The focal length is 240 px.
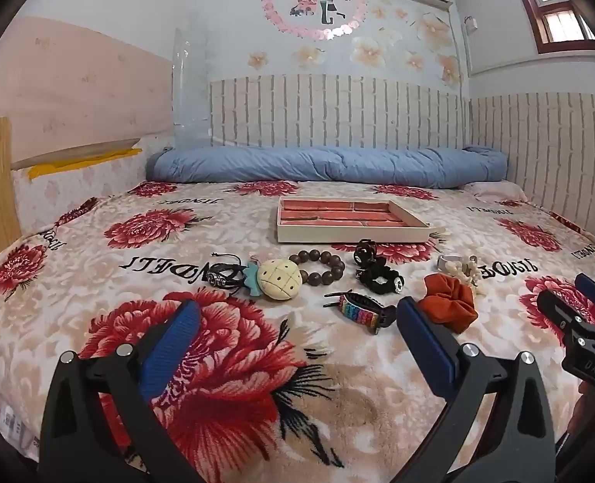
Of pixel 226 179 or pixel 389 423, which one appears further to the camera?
pixel 226 179

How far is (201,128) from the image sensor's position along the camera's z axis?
4.435 ft

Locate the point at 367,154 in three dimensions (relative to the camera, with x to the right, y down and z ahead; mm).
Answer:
(351, -435, 1106)

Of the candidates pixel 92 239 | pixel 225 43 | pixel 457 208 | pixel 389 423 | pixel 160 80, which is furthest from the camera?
pixel 225 43

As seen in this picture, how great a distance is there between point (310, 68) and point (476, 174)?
1153 millimetres

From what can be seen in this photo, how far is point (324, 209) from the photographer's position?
667 millimetres

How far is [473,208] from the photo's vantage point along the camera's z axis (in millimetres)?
746

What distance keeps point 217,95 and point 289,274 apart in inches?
58.17

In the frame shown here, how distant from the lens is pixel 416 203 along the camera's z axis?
0.736 m

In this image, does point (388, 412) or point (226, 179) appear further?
point (226, 179)

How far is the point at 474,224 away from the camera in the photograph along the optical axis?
1.880ft

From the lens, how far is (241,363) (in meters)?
0.197

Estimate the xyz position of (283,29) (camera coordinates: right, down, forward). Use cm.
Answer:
(-8.6, -136.0, 107.5)

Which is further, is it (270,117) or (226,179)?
(270,117)

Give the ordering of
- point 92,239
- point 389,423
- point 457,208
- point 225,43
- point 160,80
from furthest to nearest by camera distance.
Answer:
point 225,43
point 160,80
point 457,208
point 92,239
point 389,423

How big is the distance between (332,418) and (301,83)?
156.4 centimetres

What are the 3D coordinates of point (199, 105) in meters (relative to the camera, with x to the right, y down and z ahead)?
(-0.646, -0.888, 1.287)

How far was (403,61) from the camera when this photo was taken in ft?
3.700

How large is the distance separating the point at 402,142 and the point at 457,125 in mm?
502

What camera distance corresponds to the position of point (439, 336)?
0.251ft

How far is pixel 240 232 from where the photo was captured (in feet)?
1.670

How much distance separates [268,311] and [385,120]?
4.842ft

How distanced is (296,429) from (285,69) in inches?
63.66
